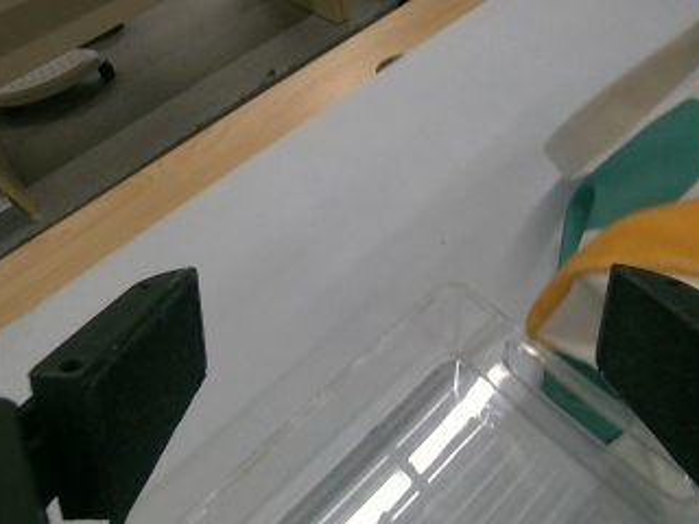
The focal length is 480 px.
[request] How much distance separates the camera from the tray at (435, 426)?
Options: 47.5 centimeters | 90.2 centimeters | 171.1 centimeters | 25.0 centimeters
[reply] 25.0 centimeters
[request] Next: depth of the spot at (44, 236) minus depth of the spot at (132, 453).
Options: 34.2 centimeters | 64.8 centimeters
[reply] 34.2 centimeters
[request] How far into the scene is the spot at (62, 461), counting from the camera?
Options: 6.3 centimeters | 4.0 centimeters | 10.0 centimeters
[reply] 6.3 centimeters
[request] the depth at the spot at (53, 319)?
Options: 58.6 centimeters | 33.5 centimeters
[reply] 33.5 centimeters
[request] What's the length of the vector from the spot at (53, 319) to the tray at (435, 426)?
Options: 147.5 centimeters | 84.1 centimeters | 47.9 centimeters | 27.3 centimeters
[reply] 27.3 centimeters
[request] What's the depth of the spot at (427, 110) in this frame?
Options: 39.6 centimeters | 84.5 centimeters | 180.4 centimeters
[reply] 39.6 centimeters
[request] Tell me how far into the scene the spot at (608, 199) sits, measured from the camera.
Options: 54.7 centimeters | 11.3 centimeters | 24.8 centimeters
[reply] 24.8 centimeters
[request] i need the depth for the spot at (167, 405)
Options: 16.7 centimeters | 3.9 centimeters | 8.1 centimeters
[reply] 8.1 centimeters
